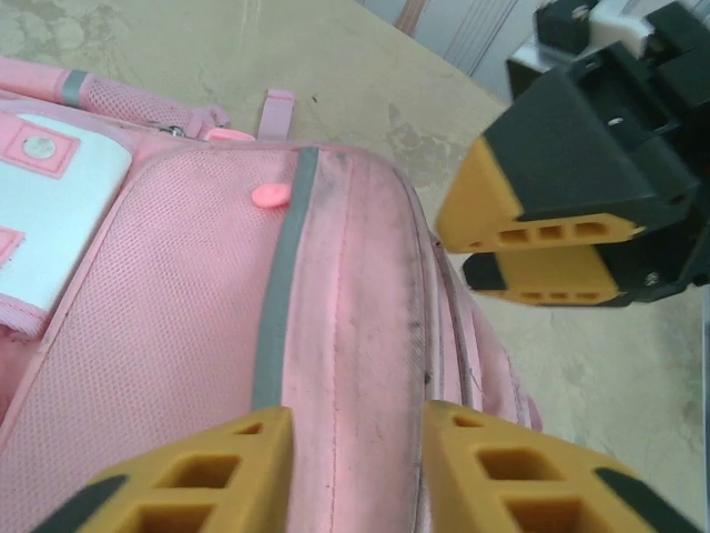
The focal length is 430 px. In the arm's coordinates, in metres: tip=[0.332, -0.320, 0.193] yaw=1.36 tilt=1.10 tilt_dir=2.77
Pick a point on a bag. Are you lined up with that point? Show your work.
Bag: at (193, 282)
Spot straight below the gripper: (252, 509)
Gap right in the picture ≈ -0.049 m
Gap up in the picture ≈ 0.080 m
Picture right, in the arm's axes = (cos(yaw), sin(yaw)) = (cos(1.36), sin(1.36)) = (0.209, 0.978)
Picture up, in the arm's axes = (-sin(yaw), cos(yaw)) = (-0.978, 0.209)
Move = gap right * picture right + gap up * picture up = -0.049 * (0.209, 0.978) + 0.080 * (-0.978, 0.209) = (-0.088, -0.031) m
Target = tip + move = (0.332, -0.320) + (-0.088, -0.031) = (0.244, -0.351) m
Length of the move = sqrt((-0.088)^2 + (-0.031)^2) = 0.093 m
Lined up (within 0.02 m)? 0.093 >= 0.02, so no
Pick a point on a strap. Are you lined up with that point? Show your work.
Strap: at (280, 102)
Spot straight below the gripper: (252, 509)
Gap right in the picture ≈ -0.023 m (measured parallel to the ground, though from here the point appears right of the landing spot)
Gap up in the picture ≈ 0.338 m
Picture right, in the arm's axes = (cos(yaw), sin(yaw)) = (cos(1.36), sin(1.36)) = (0.209, 0.978)
Picture up, in the arm's axes = (-sin(yaw), cos(yaw)) = (-0.978, 0.209)
Move = gap right * picture right + gap up * picture up = -0.023 * (0.209, 0.978) + 0.338 * (-0.978, 0.209) = (-0.335, 0.048) m
Target = tip + move = (0.332, -0.320) + (-0.335, 0.048) = (-0.003, -0.272) m
Length of the move = sqrt((-0.335)^2 + 0.048^2) = 0.338 m
Lined up (within 0.02 m)? 0.338 >= 0.02, so no
